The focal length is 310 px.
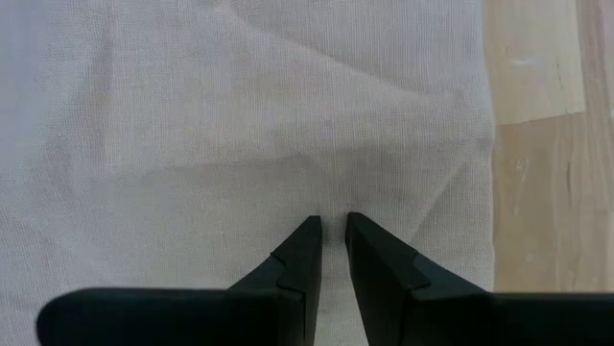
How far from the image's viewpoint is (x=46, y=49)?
0.10 meters

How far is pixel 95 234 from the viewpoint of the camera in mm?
110

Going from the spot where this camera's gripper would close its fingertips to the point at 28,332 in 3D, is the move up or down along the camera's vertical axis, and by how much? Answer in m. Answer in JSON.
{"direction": "down", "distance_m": 0.039}

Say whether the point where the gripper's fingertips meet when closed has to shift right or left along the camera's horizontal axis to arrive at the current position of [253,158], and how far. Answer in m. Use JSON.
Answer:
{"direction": "left", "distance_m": 0.029}

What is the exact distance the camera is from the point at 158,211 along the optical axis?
0.355 feet

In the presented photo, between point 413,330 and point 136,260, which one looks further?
point 136,260

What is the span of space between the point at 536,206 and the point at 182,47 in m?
0.13

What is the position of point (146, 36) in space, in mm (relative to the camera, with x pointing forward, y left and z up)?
(101, 54, 46)

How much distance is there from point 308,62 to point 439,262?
80 mm

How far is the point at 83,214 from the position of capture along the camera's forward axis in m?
0.11

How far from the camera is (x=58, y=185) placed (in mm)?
109

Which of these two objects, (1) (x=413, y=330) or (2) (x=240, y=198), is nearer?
(1) (x=413, y=330)

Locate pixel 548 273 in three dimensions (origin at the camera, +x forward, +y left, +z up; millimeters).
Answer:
(104, -81, -33)

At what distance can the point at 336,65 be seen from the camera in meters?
0.10

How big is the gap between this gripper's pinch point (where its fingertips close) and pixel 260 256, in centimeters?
2.9

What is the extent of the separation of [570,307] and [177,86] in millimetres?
110

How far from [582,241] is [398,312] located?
0.270 ft

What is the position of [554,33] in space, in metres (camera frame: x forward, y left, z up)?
(0.096, -0.076, 0.045)

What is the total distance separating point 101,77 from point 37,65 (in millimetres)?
22

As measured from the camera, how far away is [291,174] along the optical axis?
0.10m

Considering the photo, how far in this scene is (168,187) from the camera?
0.351 ft

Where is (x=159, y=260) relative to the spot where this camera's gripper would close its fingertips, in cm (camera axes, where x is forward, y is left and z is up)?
(0.1, 6.4, -1.1)

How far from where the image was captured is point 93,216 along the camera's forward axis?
0.359ft

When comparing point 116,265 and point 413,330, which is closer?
point 413,330

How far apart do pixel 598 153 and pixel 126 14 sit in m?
0.16
